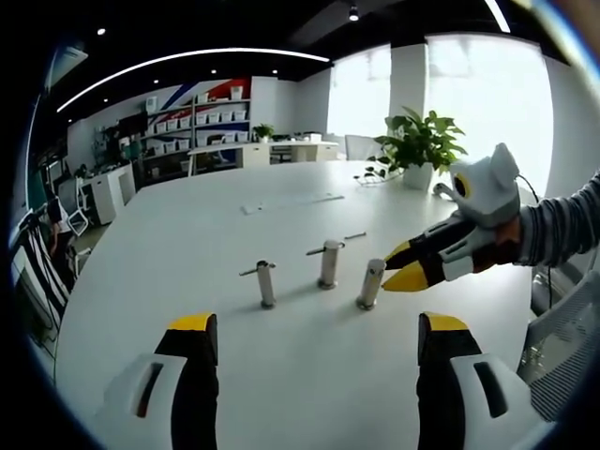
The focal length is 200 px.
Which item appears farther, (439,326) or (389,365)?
(389,365)

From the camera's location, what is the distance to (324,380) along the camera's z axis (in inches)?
5.65

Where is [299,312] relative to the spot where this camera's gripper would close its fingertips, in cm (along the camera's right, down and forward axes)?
(-1.9, 3.8, 10.2)

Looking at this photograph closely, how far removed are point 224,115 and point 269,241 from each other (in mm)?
5208

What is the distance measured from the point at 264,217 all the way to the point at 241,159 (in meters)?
2.731

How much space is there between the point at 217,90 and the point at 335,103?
320.2cm

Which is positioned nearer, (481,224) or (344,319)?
(481,224)

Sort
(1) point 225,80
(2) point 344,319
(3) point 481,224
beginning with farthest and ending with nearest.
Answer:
1. (1) point 225,80
2. (2) point 344,319
3. (3) point 481,224

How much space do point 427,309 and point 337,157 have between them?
3.839 meters

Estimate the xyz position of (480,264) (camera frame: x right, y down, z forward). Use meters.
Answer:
(0.168, 0.035, 0.144)

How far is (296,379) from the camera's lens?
0.470 feet

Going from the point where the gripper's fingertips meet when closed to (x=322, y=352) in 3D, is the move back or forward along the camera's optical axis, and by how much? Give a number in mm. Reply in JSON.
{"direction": "forward", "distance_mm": 56}

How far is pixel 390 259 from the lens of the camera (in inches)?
8.69

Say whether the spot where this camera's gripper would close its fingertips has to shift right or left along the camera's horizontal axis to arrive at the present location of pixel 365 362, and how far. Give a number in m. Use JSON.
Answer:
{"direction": "right", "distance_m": 0.048}

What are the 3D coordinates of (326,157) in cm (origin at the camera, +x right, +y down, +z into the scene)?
(24.0, -126.2, 329.4)

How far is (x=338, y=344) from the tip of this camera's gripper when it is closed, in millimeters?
92

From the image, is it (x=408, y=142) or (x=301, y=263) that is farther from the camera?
(x=408, y=142)

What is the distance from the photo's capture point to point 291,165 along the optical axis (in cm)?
102.9

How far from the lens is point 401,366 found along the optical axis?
0.494 feet

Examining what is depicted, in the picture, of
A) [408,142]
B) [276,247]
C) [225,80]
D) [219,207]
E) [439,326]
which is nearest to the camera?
[439,326]

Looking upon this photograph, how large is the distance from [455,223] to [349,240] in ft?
0.678

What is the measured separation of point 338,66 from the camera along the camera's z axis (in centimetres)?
325.8

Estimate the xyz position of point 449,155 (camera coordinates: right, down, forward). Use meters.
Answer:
(0.565, -0.308, 0.639)

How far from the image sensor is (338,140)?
388.4 centimetres

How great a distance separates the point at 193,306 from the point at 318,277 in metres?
0.175

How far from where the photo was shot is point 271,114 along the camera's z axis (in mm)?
4721

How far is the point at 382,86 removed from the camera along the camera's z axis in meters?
2.574
